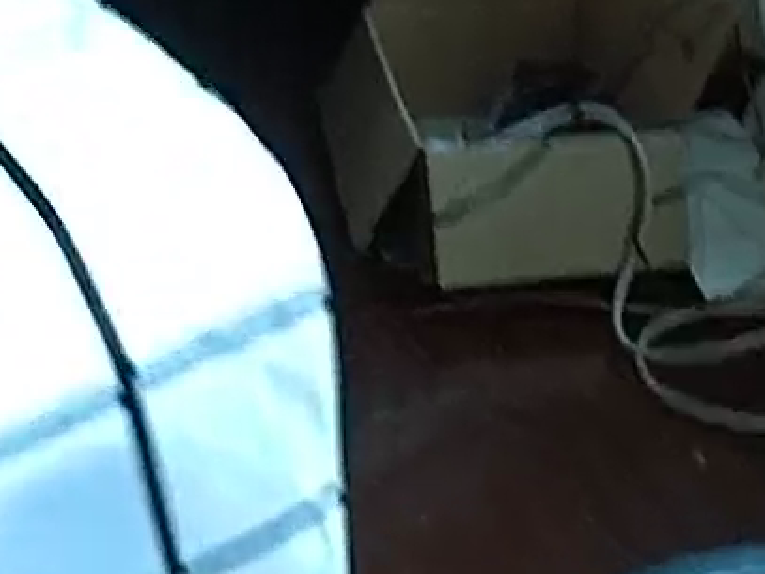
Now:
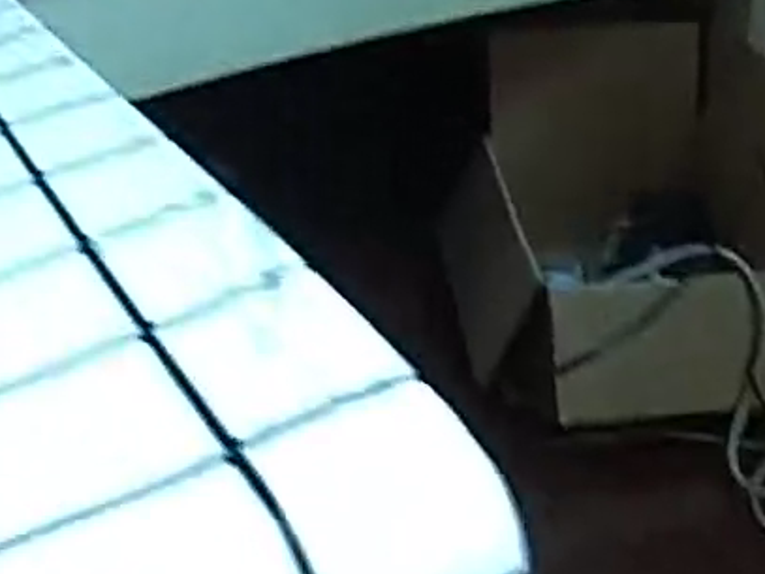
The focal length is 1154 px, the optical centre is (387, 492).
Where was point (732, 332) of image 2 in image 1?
[614, 191]
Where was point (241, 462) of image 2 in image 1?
[27, 188]
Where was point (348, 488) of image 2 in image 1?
[133, 205]
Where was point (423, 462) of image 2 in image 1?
[214, 178]
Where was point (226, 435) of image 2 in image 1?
[14, 167]
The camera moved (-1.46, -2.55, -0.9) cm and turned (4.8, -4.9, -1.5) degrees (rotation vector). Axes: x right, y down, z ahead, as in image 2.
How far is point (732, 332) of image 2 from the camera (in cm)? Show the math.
Match in image 1: (614, 191)
Lens distortion: too large to triangulate
Depth ≈ 79.1 cm
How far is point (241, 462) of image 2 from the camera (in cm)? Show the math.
Match in image 1: (27, 188)
Lens distortion: too large to triangulate
Depth ≈ 16.4 cm
